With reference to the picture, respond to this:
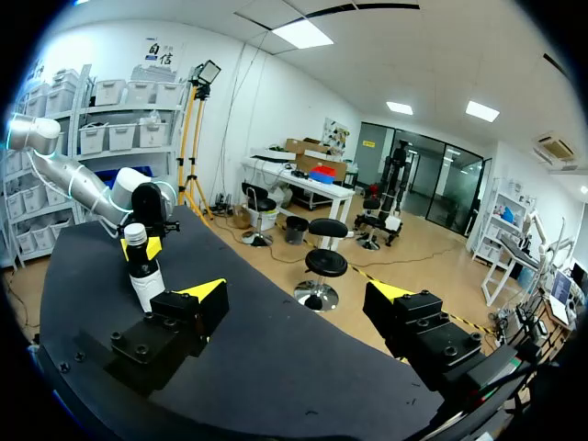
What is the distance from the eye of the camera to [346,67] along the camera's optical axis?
2178 millimetres

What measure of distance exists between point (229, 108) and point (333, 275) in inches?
89.60

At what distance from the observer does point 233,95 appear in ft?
6.624

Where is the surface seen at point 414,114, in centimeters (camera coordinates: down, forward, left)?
(-221.4, 309.0, -242.3)

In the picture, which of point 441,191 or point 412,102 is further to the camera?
point 441,191

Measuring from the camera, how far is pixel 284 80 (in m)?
2.438

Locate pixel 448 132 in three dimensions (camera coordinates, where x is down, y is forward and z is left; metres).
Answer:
(-2.000, 3.118, -3.432)

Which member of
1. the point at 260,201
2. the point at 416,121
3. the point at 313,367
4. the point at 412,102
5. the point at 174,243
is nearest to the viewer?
the point at 313,367

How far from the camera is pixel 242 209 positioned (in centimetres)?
226.9

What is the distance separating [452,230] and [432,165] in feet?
5.304

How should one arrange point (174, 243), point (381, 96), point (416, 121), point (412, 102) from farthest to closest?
point (416, 121) > point (381, 96) > point (412, 102) > point (174, 243)

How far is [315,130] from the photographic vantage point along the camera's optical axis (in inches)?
134.21

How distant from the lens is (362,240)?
98.45 inches

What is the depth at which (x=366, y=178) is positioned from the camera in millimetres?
4861

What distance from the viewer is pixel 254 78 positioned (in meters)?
2.093

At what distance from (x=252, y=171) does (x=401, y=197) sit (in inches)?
86.66

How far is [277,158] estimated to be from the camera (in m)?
2.169

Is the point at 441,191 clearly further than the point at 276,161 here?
Yes

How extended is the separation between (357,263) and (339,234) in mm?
769

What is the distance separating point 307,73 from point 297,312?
140.77 inches

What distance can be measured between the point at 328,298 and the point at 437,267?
5.756 ft

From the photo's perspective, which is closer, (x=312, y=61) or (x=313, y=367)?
(x=313, y=367)

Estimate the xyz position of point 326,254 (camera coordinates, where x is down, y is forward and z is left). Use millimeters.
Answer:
(249, 1394, -199)
